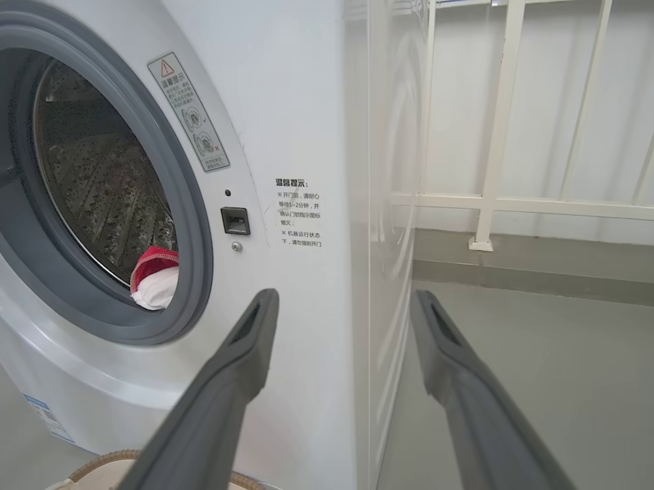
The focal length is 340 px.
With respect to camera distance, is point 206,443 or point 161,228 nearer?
point 206,443

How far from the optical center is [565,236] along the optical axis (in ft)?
3.44

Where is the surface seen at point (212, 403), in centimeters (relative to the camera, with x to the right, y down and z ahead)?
(-2.3, 3.2, 6.6)

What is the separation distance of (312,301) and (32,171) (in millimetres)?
420

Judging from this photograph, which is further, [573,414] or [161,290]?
[573,414]

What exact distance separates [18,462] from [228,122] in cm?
72.8

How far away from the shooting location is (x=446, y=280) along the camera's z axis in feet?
3.20

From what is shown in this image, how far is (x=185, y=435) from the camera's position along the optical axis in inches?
2.32

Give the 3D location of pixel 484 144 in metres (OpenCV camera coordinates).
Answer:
(0.444, -0.285, 0.927)

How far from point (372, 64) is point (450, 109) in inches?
32.36

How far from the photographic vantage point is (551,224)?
1.04 m

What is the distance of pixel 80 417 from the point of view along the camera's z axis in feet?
1.53

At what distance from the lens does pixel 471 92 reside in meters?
0.89

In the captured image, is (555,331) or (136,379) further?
(555,331)

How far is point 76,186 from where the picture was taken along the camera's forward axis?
1.707ft

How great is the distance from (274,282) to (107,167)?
51.3 cm

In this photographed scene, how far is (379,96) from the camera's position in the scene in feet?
0.76
